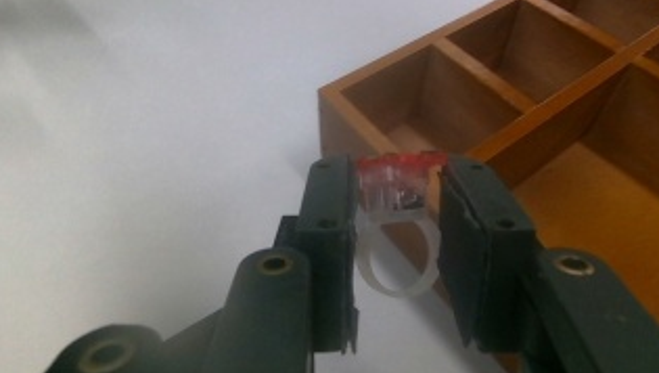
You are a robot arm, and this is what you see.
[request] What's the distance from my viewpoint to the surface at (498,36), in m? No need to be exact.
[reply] Estimated at 0.23 m.
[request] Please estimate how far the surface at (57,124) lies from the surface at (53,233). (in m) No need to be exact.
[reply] It's about 0.07 m.
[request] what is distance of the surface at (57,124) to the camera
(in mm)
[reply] 257 mm or so.
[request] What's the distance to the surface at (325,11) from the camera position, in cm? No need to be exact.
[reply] It's 31 cm away.
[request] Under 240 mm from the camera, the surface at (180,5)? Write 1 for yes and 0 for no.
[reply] 0
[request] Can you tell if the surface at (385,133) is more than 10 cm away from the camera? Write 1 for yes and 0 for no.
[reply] 1
